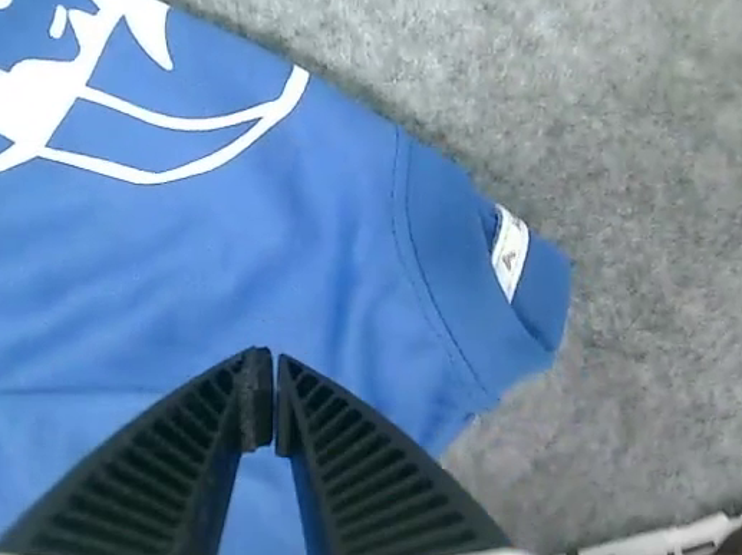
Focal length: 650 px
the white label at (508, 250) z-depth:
8 in
